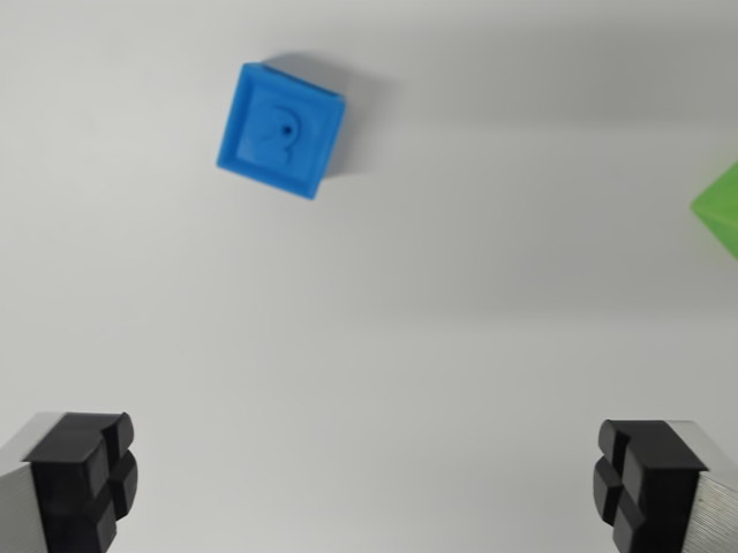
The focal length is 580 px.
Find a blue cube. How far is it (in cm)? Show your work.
Location: (283, 127)
Opposite edges: (263, 181), (297, 79)
Apparent span = sqrt((297 - 263)^2 + (181 - 79)^2) = 108 px
Physical span: about 5.5 cm
Distance = focal length * physical span / apparent span = 580 * 5.5 / 108 = 29.5 cm
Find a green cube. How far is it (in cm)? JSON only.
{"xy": [716, 206], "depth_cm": 34.8}
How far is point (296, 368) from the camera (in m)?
0.401
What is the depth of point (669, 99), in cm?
34.9
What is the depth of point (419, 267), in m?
0.380
